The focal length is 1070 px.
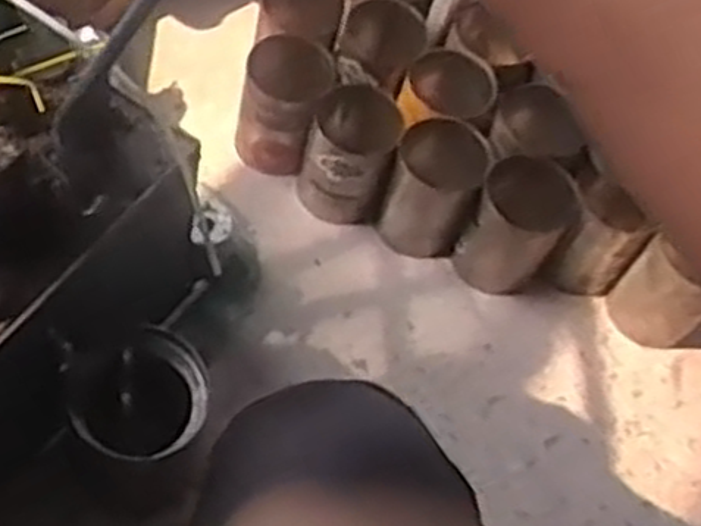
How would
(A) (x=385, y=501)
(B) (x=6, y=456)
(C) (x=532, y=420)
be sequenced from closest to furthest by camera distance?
(A) (x=385, y=501)
(B) (x=6, y=456)
(C) (x=532, y=420)

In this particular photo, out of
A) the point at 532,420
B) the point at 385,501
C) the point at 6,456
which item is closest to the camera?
the point at 385,501

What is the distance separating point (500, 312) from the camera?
115.1 cm

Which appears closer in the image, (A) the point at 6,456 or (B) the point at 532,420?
(A) the point at 6,456

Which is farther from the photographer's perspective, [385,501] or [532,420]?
[532,420]

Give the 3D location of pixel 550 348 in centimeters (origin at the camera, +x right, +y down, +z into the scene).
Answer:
(20.3, 8.9, 114.7)

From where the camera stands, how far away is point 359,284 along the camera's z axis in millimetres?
1150

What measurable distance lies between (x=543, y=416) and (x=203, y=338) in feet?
1.161

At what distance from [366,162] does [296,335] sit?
19.4 cm

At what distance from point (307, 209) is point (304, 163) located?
5.2cm

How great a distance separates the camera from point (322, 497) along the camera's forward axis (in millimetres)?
504

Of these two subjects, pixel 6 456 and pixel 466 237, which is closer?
pixel 6 456

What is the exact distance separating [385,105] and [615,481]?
43.6 centimetres

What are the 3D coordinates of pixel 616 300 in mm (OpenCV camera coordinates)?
(267, 39, 1146)

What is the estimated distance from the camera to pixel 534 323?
1155mm

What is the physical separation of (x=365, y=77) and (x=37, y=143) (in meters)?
0.491

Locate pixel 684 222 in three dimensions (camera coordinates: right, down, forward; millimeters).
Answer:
(117, -14, 404)

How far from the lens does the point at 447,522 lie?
1.769 feet

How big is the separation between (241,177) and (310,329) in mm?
190

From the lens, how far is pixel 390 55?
1237mm

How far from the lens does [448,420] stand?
110.2cm

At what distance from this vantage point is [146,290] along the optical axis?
3.455 ft

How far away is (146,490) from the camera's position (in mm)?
946
